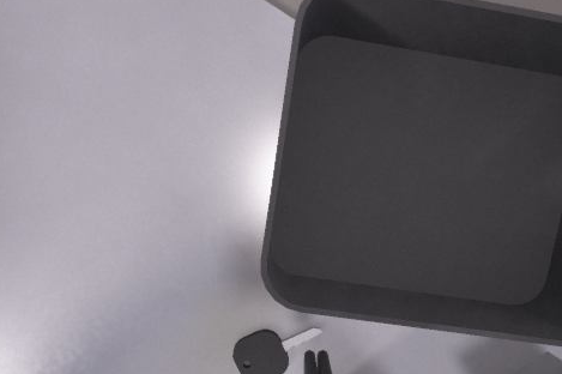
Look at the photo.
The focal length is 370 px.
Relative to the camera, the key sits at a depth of 18.7 centimetres.
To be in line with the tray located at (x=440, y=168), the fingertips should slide 6.3 centimetres to the right.
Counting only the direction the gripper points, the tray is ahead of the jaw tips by 3.4 centimetres.
